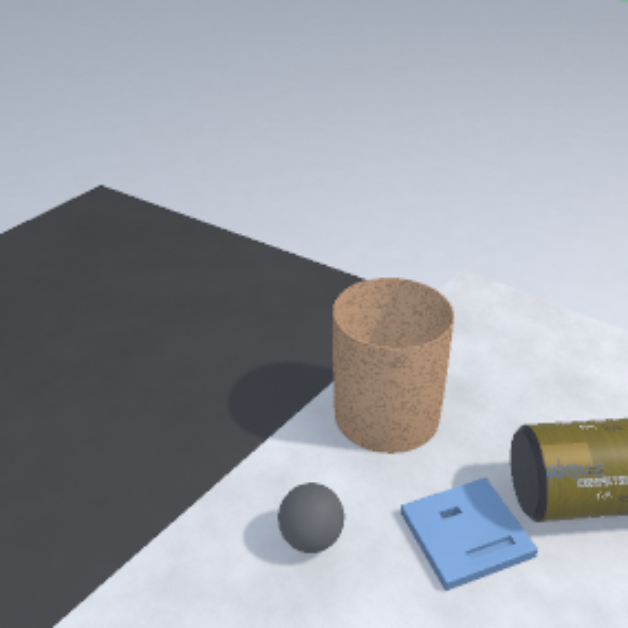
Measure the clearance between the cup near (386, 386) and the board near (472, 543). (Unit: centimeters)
5.1 centimetres.
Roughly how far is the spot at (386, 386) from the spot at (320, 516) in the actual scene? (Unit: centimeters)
10.7 centimetres.
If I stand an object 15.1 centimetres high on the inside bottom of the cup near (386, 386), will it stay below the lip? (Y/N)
N.
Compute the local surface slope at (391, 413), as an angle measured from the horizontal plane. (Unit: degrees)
89°.
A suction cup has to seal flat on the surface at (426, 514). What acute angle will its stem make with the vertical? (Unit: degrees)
0°.
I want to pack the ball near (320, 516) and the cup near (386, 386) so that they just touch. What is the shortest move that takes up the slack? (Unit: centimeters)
7.0 centimetres.
